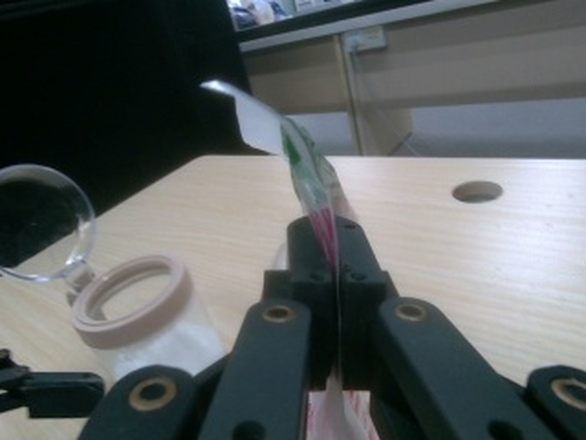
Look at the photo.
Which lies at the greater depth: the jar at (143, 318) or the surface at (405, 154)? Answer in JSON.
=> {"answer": "surface at (405, 154)"}
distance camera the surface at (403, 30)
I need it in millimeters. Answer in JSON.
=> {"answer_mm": 1560}
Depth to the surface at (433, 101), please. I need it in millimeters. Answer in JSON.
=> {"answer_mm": 1656}
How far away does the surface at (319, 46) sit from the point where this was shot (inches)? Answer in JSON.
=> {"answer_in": 69.5}
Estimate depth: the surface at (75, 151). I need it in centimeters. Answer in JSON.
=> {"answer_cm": 92.1}
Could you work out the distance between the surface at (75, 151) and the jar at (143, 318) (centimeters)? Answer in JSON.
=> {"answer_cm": 83.5}
